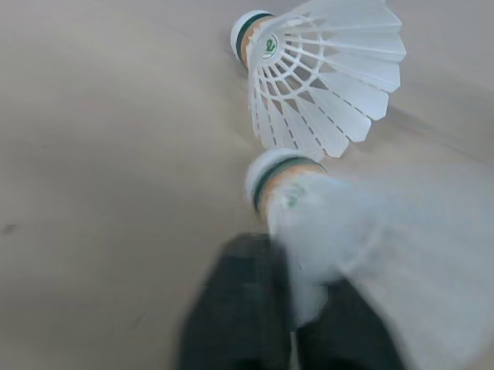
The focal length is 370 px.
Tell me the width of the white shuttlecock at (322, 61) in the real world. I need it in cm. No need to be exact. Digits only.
7

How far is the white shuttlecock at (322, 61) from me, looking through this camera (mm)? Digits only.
172

